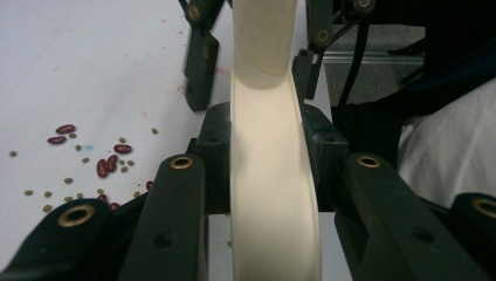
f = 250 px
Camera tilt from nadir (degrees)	33
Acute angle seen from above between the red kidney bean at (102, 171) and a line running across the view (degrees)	76
